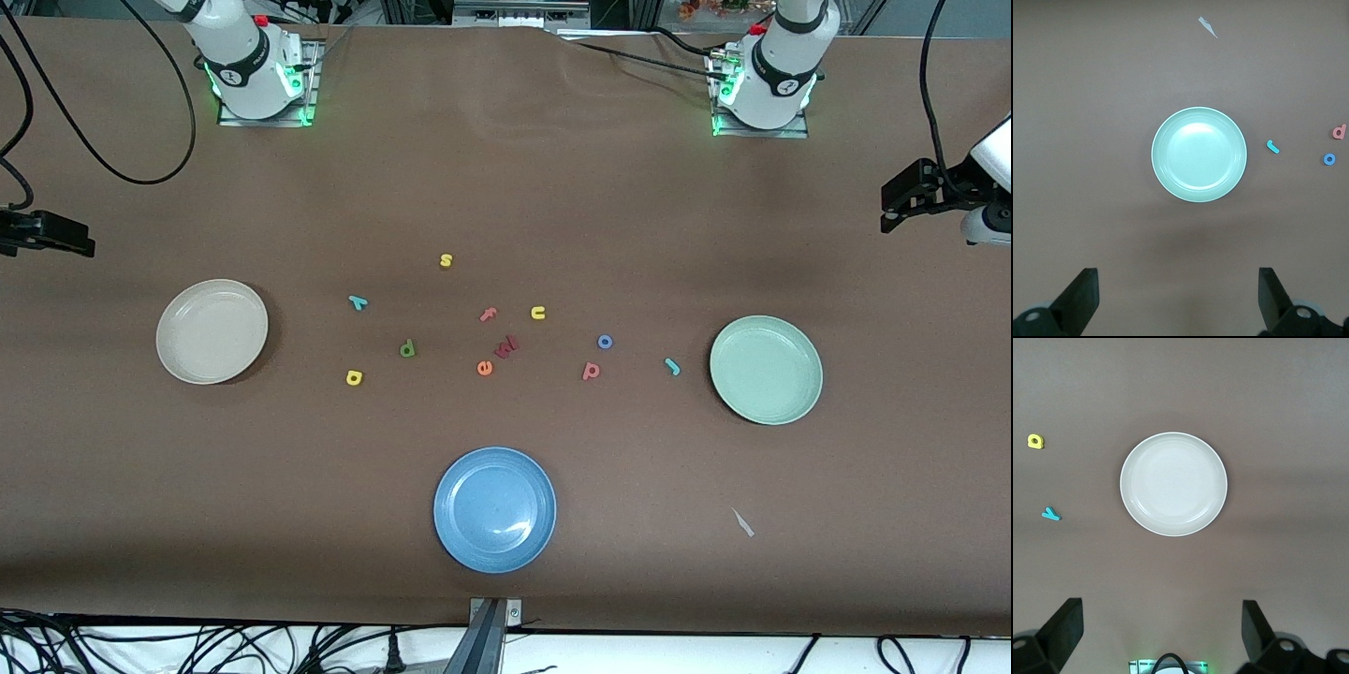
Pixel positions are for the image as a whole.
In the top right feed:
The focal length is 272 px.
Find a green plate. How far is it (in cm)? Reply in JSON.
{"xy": [1199, 155], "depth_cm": 58.2}
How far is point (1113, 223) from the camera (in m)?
0.61
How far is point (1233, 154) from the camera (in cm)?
57.8
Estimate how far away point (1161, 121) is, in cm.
57.8
